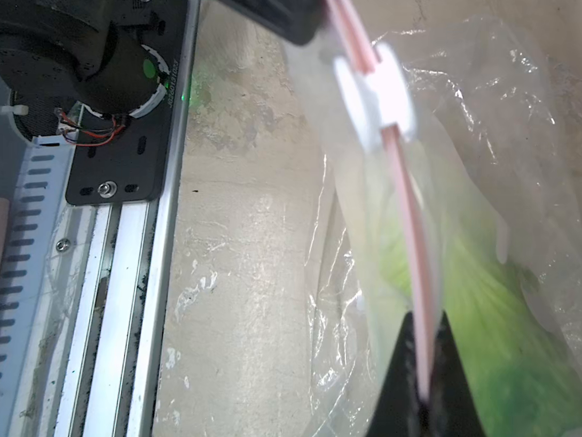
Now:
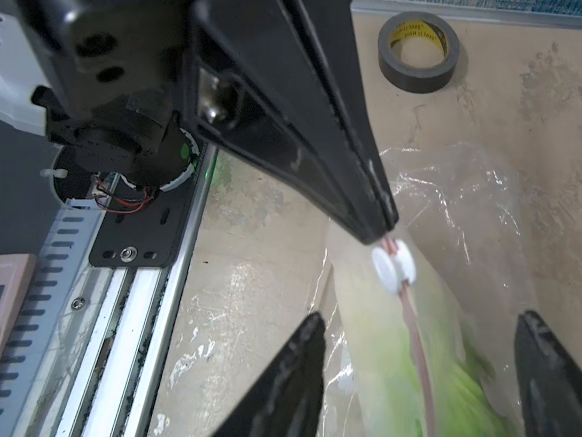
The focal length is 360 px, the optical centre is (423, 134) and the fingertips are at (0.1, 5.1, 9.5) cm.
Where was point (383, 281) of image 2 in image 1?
[355, 124]
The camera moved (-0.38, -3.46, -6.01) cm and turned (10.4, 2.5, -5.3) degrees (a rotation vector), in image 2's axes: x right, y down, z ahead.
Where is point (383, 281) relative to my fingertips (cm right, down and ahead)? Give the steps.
In image 1: (355, 124)
Lens distortion: small, but non-square pixels can throw off triangulation
Estimated depth ≈ 12.0 cm
Right of the camera ≈ -1.3 cm
Down from the camera ≈ 4.5 cm
From the fingertips = (right, down, depth) - fingertips = (-1.3, 4.5, 12.0) - (0.1, 5.1, 9.5) = (-1.4, -0.6, 2.5) cm
Is that point where the fingertips would close? no
